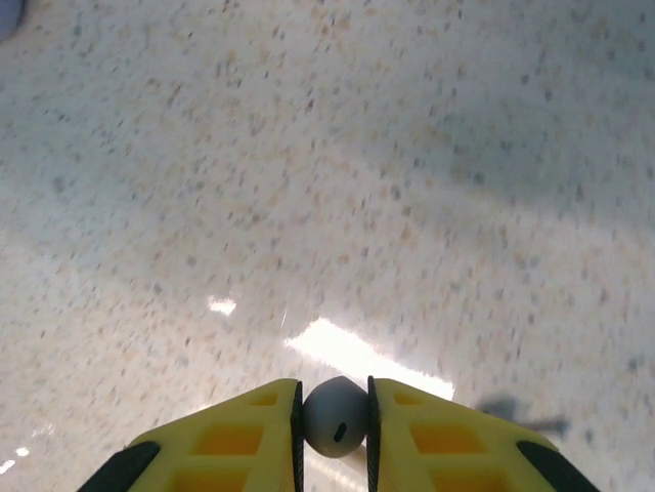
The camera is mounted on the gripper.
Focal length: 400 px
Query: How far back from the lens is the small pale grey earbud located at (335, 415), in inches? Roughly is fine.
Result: 3
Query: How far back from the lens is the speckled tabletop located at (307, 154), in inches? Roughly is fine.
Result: 6
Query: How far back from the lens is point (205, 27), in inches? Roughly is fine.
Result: 6
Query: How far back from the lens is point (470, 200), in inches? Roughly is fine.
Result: 5
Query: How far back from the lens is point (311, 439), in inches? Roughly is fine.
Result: 3
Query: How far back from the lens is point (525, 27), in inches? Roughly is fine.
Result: 5
